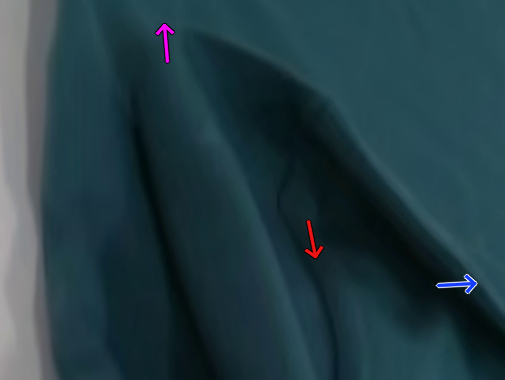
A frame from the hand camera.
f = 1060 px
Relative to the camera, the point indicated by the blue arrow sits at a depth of 13.7 in.
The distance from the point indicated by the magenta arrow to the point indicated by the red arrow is 3.2 in.
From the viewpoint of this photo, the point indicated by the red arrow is 12.2 in away.
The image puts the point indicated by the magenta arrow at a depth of 12.4 in.
